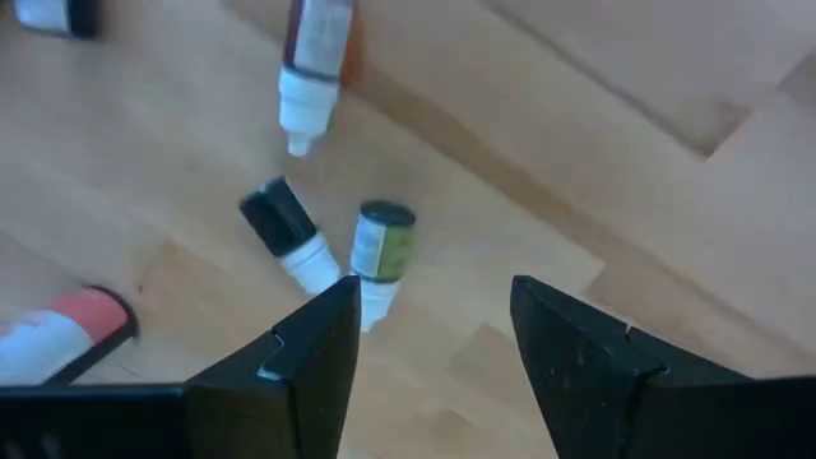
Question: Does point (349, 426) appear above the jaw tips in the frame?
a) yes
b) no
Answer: b

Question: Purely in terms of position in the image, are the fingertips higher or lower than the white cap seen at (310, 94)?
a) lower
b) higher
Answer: a

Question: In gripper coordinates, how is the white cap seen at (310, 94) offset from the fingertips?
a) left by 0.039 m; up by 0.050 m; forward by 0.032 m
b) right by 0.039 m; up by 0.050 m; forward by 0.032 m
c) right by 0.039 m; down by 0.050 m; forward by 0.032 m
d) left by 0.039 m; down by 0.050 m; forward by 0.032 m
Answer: a

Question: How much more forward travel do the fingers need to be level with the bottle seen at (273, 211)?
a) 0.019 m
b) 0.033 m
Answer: b

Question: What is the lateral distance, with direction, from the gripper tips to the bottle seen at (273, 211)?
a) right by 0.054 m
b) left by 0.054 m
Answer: b

